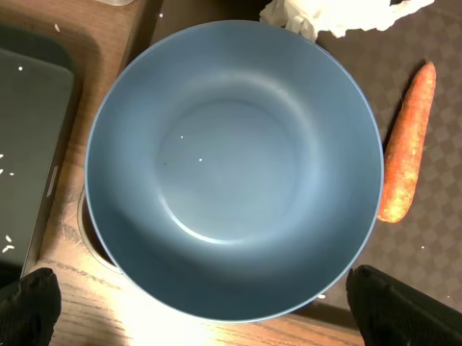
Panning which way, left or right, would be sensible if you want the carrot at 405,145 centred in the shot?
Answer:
right
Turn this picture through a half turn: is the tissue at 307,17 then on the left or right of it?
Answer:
left
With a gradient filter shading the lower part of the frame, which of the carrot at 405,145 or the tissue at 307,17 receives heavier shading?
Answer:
the carrot
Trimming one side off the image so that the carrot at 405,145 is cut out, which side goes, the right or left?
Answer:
right
